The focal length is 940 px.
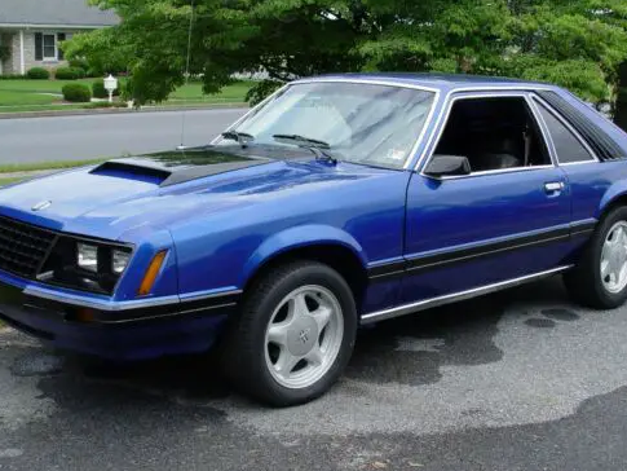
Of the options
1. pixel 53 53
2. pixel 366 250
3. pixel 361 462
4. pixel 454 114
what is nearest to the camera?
pixel 361 462

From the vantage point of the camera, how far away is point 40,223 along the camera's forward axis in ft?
14.3

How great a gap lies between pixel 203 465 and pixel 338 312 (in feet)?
3.78

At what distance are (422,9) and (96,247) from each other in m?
7.41

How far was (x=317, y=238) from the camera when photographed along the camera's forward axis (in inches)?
180

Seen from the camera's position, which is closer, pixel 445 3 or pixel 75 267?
pixel 75 267

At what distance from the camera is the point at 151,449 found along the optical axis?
4127mm

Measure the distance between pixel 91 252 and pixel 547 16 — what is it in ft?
27.2

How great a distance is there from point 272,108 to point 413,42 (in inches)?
183

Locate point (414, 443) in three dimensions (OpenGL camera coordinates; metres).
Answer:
(0.46, -0.95, -4.27)

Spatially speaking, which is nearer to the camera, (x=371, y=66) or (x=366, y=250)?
(x=366, y=250)

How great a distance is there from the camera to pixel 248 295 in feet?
14.6

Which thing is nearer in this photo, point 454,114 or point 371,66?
point 454,114

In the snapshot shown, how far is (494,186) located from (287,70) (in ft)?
25.1

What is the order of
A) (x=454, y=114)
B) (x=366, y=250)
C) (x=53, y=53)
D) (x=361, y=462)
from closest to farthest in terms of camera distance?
(x=361, y=462), (x=366, y=250), (x=454, y=114), (x=53, y=53)

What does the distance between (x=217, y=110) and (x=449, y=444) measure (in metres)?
30.3

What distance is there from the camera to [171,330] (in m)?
4.18

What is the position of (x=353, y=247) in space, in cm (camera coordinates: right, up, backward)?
(20, -6, -477)

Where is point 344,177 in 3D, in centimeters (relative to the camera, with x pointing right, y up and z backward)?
(16, 31, -496)

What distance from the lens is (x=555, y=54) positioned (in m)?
11.3

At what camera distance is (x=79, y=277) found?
419 centimetres

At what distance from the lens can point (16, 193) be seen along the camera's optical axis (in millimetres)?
4853

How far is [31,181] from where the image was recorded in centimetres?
512
